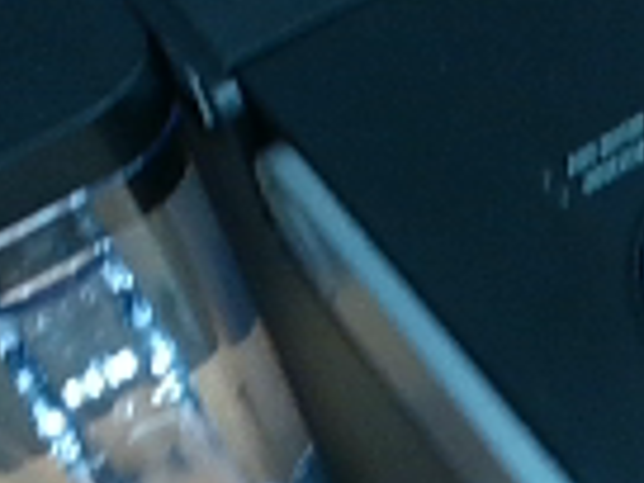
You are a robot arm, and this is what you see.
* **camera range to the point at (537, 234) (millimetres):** 219
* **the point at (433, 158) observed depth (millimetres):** 236
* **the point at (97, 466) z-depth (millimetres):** 273
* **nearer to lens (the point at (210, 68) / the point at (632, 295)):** point at (632, 295)
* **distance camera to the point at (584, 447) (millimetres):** 192
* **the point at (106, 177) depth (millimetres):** 277
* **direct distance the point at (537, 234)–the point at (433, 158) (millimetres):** 26
